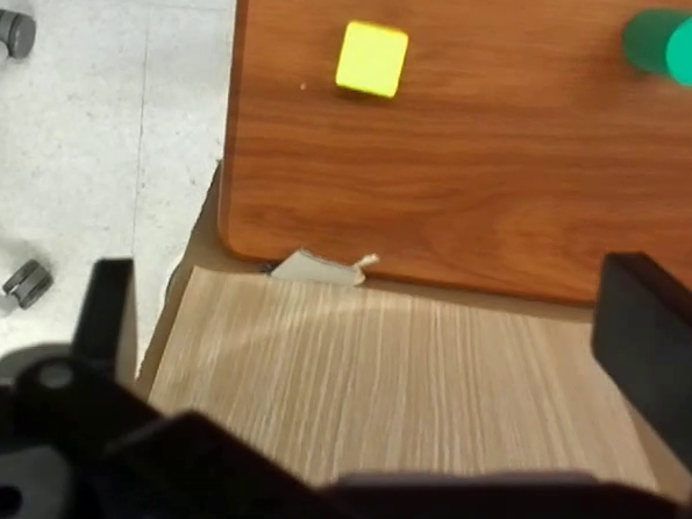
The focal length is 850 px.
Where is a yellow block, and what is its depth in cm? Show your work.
Location: (373, 47)
Opposite edges: (364, 91), (379, 26)
Span in pixels = sqrt((379 - 364)**2 + (91 - 26)**2) = 67 px
Actual span ~ 3.2 cm
Depth = focal length * actual span / span in pixels = 850 * 3.2 / 67 = 40.6 cm
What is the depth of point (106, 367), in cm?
12.4
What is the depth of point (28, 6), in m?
1.25
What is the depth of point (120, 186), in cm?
130.2
